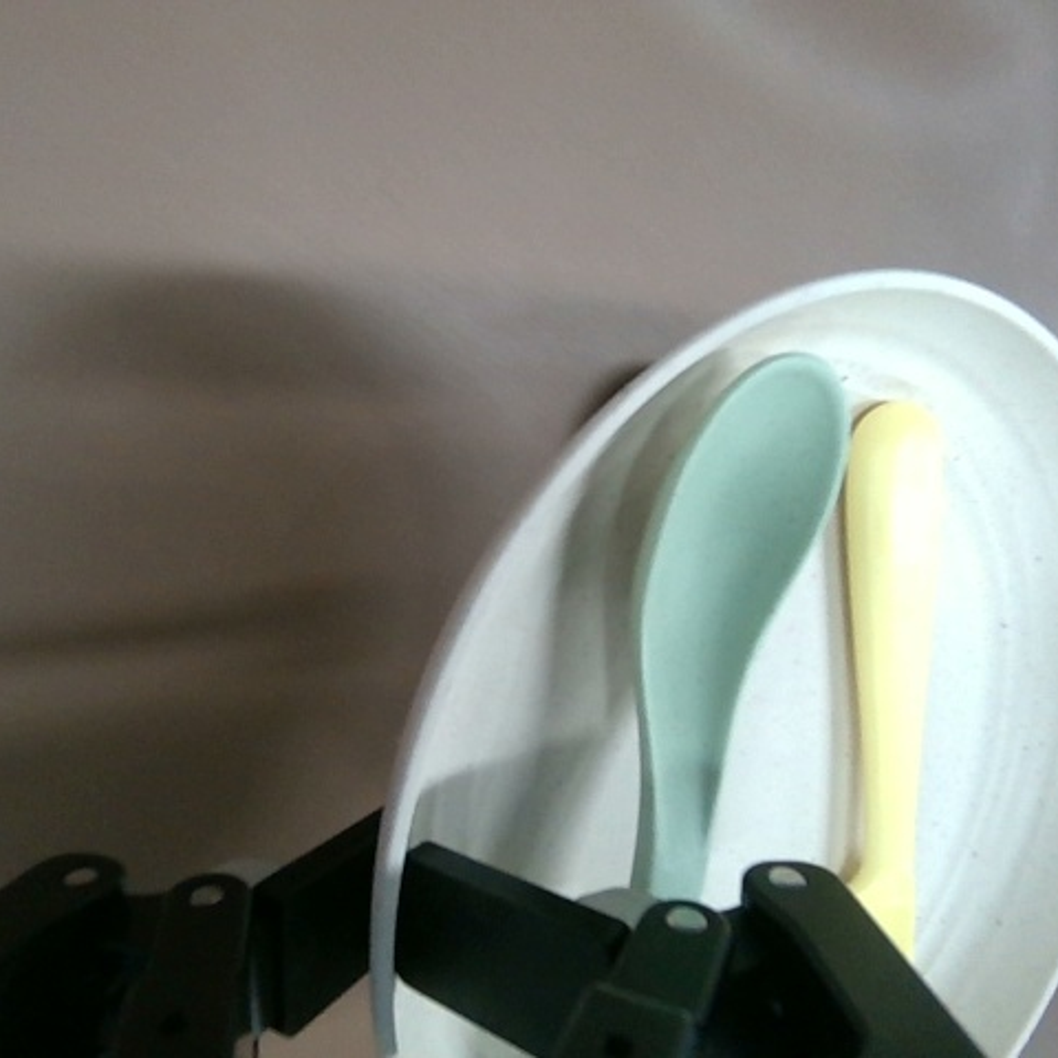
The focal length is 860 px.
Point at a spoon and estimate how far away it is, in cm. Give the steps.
Location: (748, 501)
Opposite edges: (639, 806), (798, 353)
Size in pixels = √((798 - 639)² + (806 - 353)²) = 480 px
True size ≈ 8.3 cm
Depth = focal length × true size / size in pixels = 860 × 8.3 / 480 = 14.9 cm
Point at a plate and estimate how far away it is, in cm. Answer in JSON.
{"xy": [516, 761], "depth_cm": 14.5}
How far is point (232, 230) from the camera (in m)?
0.23
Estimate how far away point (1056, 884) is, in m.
0.21
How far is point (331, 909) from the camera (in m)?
0.12
